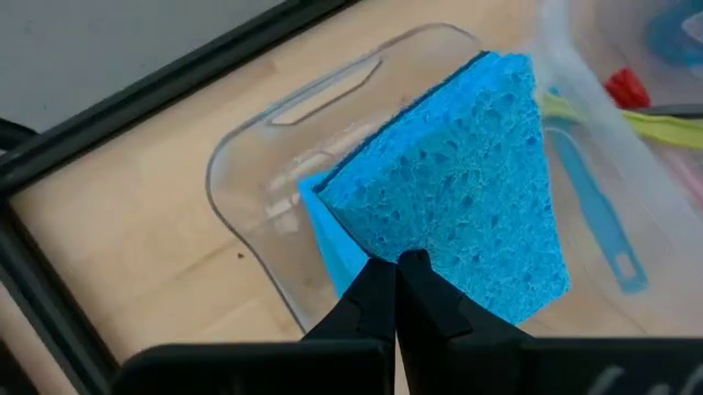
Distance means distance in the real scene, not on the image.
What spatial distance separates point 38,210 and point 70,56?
0.440 ft

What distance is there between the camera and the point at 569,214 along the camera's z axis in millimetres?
304

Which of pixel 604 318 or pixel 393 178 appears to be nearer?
pixel 393 178

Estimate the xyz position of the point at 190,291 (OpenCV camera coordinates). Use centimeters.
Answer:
(-12.7, 7.0, 27.4)

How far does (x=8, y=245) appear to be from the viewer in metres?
0.243

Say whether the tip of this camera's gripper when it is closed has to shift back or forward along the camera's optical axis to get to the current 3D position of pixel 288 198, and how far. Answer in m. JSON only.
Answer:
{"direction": "forward", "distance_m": 0.176}

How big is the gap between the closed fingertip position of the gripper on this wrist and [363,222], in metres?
0.021

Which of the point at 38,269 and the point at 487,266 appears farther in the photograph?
the point at 38,269

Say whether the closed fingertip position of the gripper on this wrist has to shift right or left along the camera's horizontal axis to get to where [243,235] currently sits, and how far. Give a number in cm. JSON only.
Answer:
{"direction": "left", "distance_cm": 9.8}

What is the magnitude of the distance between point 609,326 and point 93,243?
16.97 inches

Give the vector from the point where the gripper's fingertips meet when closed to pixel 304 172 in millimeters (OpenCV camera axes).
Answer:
(-50, -42, 178)

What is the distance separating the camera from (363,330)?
62 mm

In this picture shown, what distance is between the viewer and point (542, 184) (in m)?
0.112

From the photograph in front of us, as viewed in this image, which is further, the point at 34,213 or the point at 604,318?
the point at 604,318

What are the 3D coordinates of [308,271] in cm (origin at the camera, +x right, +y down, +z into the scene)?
(-3.7, 5.6, 28.4)

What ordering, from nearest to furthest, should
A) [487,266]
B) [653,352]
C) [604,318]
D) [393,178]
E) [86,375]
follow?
1. [653,352]
2. [393,178]
3. [487,266]
4. [86,375]
5. [604,318]

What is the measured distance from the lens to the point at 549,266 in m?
0.127

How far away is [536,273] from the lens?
0.125 metres

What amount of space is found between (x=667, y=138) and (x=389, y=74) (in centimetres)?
20.7

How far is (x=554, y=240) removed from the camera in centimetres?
12.3

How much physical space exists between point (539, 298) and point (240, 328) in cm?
22.4

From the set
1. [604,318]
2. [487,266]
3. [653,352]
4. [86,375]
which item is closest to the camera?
[653,352]

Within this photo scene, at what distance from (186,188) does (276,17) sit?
0.155 metres

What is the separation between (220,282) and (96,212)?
10.8 centimetres

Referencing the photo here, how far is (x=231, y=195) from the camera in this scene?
281 mm

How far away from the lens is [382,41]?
0.300 metres

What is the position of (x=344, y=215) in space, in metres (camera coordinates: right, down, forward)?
(-0.003, 0.004, 0.094)
